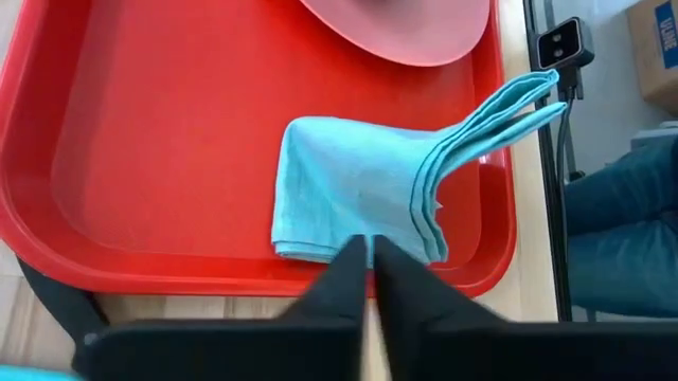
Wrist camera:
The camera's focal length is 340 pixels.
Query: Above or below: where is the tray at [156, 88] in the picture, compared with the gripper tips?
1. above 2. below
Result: 1.
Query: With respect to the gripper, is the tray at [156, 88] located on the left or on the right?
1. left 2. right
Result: 1.
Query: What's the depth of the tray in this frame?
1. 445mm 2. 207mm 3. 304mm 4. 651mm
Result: 2.
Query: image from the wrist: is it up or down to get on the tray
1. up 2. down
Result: 1.
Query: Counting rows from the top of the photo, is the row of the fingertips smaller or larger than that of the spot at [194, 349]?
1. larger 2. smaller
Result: 2.
